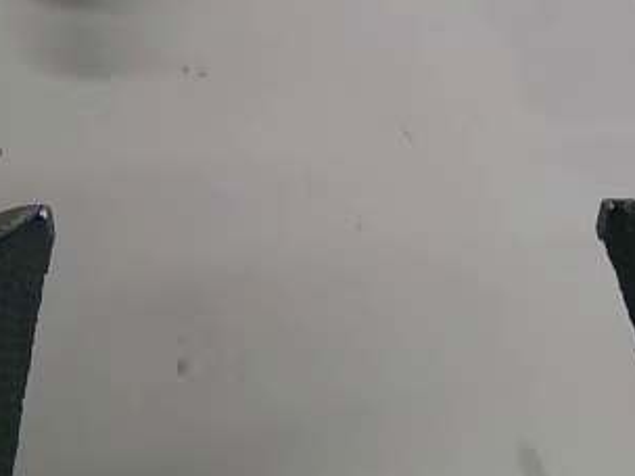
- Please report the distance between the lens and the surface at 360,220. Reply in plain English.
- The camera depth at the surface at 360,220 is 0.203 meters.
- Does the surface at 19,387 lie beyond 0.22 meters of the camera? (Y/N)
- N
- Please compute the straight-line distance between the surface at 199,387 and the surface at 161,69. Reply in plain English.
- The distance of the surface at 199,387 from the surface at 161,69 is about 0.072 meters.
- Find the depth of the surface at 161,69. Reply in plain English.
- The camera's distance to the surface at 161,69 comes out to 0.182 meters.
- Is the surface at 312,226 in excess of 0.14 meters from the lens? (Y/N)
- Y
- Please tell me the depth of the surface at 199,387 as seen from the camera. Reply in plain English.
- The distance from the camera to the surface at 199,387 is 0.159 meters.
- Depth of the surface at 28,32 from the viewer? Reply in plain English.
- The distance between the lens and the surface at 28,32 is 0.163 meters.
